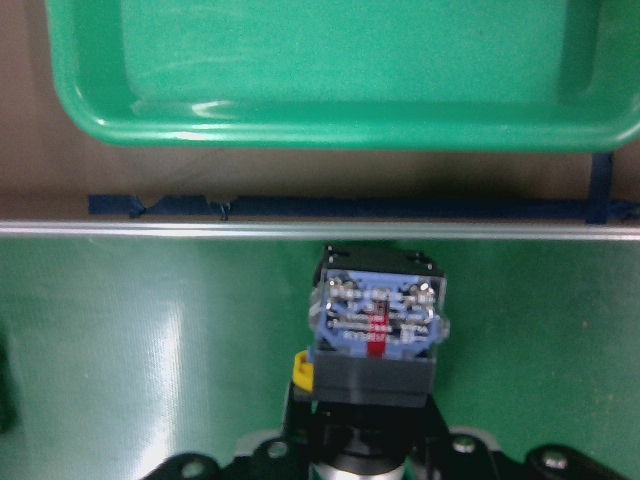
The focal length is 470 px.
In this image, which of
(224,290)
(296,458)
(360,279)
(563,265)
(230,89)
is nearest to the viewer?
(296,458)

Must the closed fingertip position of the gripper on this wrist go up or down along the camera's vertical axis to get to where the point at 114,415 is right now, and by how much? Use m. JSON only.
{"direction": "down", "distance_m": 0.020}

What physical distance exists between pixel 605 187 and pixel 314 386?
0.17 m

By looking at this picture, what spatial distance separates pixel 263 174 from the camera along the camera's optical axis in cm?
22.5

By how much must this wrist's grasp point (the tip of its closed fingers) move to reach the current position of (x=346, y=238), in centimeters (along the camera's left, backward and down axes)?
(0.3, -0.4, -5.8)

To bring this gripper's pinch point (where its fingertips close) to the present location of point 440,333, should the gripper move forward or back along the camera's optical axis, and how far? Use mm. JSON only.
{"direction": "back", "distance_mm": 28}

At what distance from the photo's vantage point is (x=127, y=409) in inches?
8.07

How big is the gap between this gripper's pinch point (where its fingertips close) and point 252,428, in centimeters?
6.6

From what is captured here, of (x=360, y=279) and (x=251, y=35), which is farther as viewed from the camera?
(x=251, y=35)

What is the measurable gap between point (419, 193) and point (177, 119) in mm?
116

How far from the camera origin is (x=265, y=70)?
8.32 inches

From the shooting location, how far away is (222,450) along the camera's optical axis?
0.673 feet

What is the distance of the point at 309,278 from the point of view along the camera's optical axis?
0.624ft

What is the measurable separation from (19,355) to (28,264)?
0.04 m

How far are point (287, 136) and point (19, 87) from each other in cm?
13.7

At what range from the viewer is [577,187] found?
0.22 m

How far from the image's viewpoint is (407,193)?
0.22 meters

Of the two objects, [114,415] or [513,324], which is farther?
[114,415]

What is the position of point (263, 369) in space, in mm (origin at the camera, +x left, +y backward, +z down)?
(25, -200, 56)

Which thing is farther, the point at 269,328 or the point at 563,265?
the point at 269,328

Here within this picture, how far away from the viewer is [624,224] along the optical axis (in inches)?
8.76

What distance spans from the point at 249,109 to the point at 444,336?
0.13 metres

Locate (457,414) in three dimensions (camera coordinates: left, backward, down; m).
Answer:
(-0.057, -0.196, 0.074)

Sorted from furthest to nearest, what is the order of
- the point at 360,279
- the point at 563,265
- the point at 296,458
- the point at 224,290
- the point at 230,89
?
the point at 230,89
the point at 224,290
the point at 563,265
the point at 360,279
the point at 296,458

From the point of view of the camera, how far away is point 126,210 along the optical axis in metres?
0.23

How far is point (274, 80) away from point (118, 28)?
74 millimetres

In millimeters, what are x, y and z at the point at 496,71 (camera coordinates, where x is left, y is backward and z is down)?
(-77, -205, -75)
